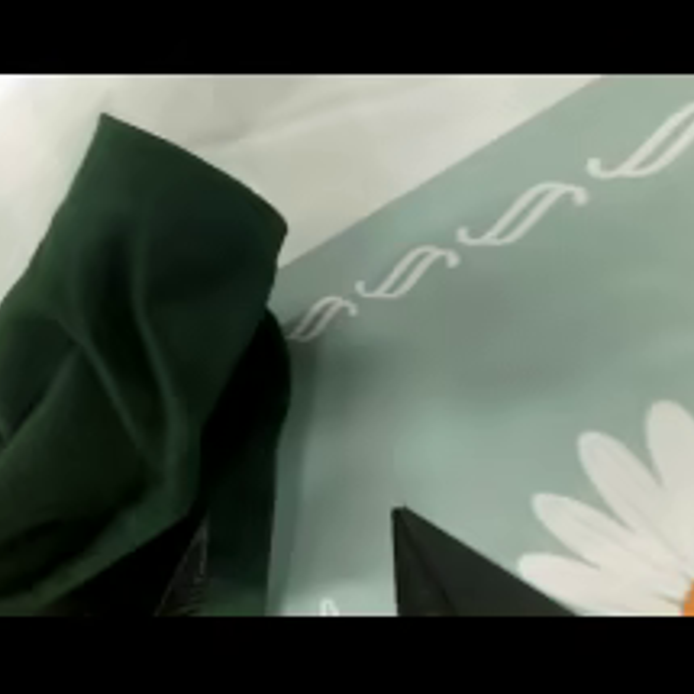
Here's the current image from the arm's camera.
Prompt: Which is farther away in this picture, point x=327, y=327 or point x=637, y=566?
Response: Point x=327, y=327

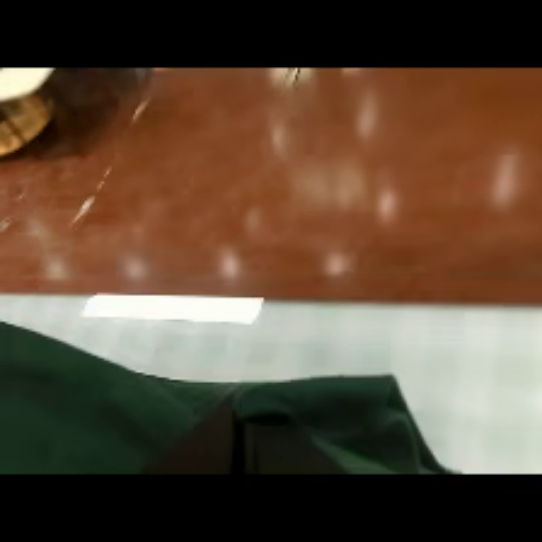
Prompt: Which is farther away in this picture, point x=523, y=434 or point x=436, y=315?
Response: Point x=436, y=315

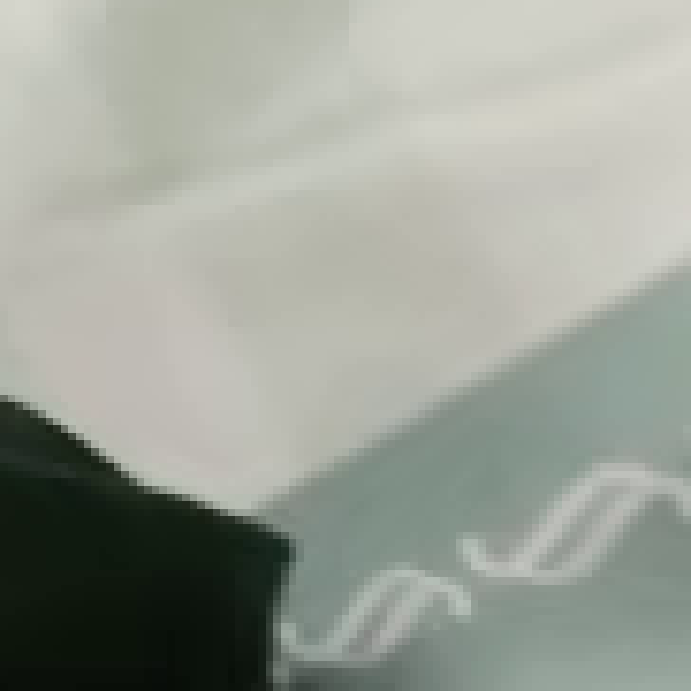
Prompt: Which is farther away in this picture, point x=535, y=603 or point x=3, y=299?
Response: Point x=3, y=299

